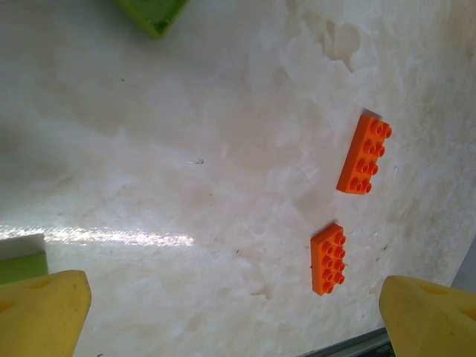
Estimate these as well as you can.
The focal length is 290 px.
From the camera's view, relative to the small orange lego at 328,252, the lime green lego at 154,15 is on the left.
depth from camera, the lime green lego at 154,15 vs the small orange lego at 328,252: closer
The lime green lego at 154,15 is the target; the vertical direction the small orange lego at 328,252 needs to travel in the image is up.
